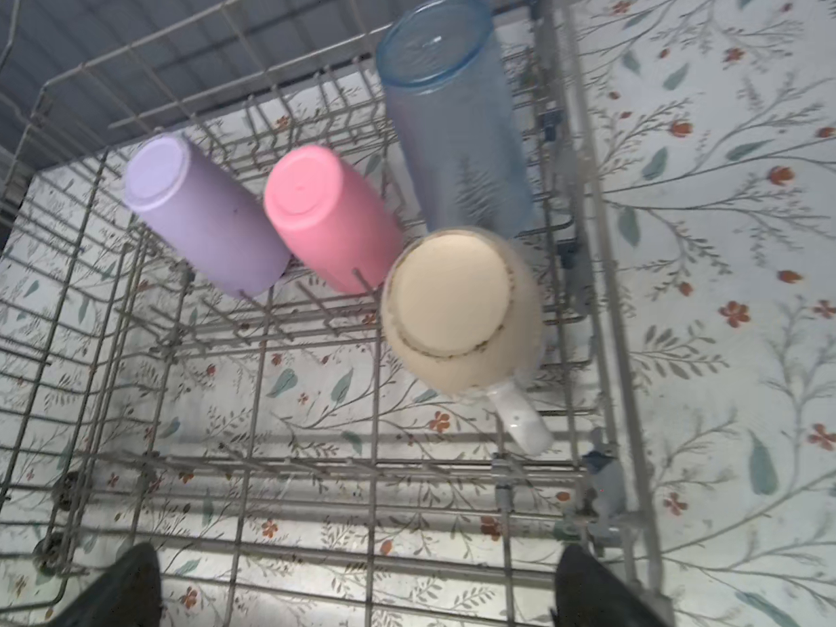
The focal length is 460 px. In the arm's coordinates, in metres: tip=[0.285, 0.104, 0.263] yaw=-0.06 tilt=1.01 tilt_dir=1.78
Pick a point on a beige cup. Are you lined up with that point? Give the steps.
Beige cup: at (460, 299)
Going straight down, the gripper lands at: (502, 562)
Offset right in the picture ≈ 0.012 m, after correcting for the viewing angle (in raw pixels, the point is left of the landing spot)
Offset up in the picture ≈ 0.113 m
Picture right, in the arm's axes = (cos(yaw), sin(yaw)) = (cos(-0.06), sin(-0.06)) = (0.998, -0.060)
Picture up, in the arm's axes = (-sin(yaw), cos(yaw)) = (0.060, 0.998)
Move = offset right × picture right + offset up × picture up = 0.012 × (0.998, -0.060) + 0.113 × (0.060, 0.998) = (0.019, 0.112) m
Goal = tip + move = (0.285, 0.104) + (0.019, 0.112) = (0.304, 0.216) m
Length of the move = √(0.019² + 0.112²) = 0.114 m
Lined up (within 0.02 m)? 0.114 ≥ 0.02, so no
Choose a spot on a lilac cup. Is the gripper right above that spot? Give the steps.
Lilac cup: at (180, 192)
Going straight down, the gripper lands at: (502, 562)
Offset right in the picture ≈ -0.167 m
Offset up in the picture ≈ 0.218 m
Picture right, in the arm's axes = (cos(yaw), sin(yaw)) = (cos(-0.06), sin(-0.06)) = (0.998, -0.060)
Picture up, in the arm's axes = (-sin(yaw), cos(yaw)) = (0.060, 0.998)
Move = offset right × picture right + offset up × picture up = -0.167 × (0.998, -0.060) + 0.218 × (0.060, 0.998) = (-0.154, 0.228) m
Goal = tip + move = (0.285, 0.104) + (-0.154, 0.228) = (0.131, 0.332) m
Length of the move = √((-0.154)² + 0.228²) = 0.275 m
Lined up (within 0.02 m)? 0.275 ≥ 0.02, so no
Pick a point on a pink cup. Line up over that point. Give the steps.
Pink cup: at (338, 229)
Going straight down, the gripper lands at: (502, 562)
Offset right in the picture ≈ -0.063 m
Offset up in the picture ≈ 0.185 m
Picture right, in the arm's axes = (cos(yaw), sin(yaw)) = (cos(-0.06), sin(-0.06)) = (0.998, -0.060)
Picture up, in the arm's axes = (-sin(yaw), cos(yaw)) = (0.060, 0.998)
Move = offset right × picture right + offset up × picture up = -0.063 × (0.998, -0.060) + 0.185 × (0.060, 0.998) = (-0.052, 0.188) m
Goal = tip + move = (0.285, 0.104) + (-0.052, 0.188) = (0.233, 0.292) m
Length of the move = √((-0.052)² + 0.188²) = 0.195 m
Lined up before the move (within 0.02 m)? 0.195 ≥ 0.02, so no
